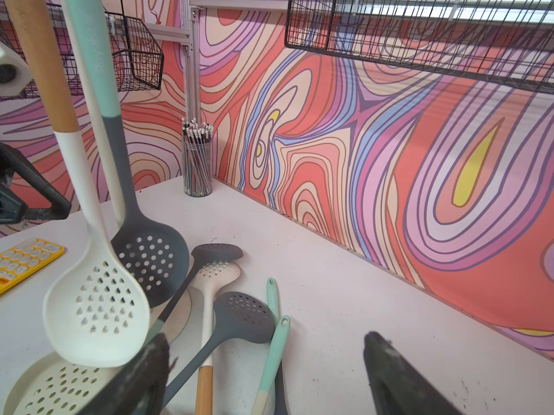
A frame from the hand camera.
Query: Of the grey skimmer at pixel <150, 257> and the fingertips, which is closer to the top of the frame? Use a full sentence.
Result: The grey skimmer at pixel <150, 257> is closer to the top edge than the fingertips.
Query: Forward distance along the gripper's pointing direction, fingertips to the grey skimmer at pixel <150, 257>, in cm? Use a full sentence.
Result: The axial distance from the jaws to the grey skimmer at pixel <150, 257> is 18.8 cm.
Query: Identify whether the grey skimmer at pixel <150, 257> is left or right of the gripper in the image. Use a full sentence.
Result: With the gripper as reference, the grey skimmer at pixel <150, 257> sits to the left.
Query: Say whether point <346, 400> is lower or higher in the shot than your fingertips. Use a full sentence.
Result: In the shot, point <346, 400> appears lower than the fingertips.
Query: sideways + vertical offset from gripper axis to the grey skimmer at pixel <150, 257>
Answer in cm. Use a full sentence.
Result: The gripper should go 15.2 cm to the left and 10.0 cm down.
